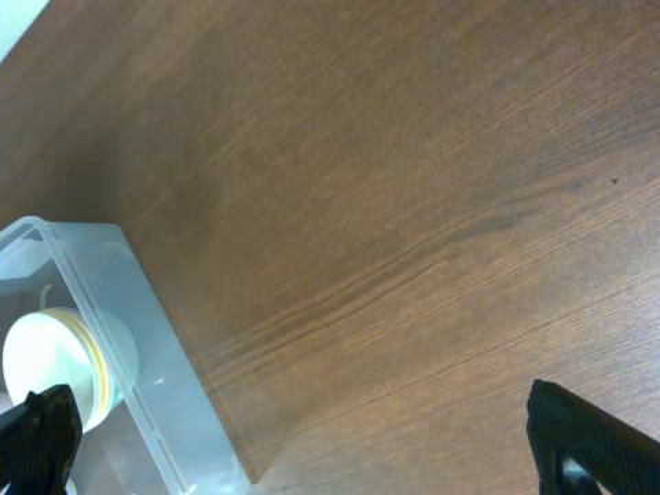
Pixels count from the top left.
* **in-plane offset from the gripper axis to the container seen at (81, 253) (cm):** 18.0 left / 9.1 down
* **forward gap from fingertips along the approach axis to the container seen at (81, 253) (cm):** 26.6
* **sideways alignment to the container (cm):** 18.0 left
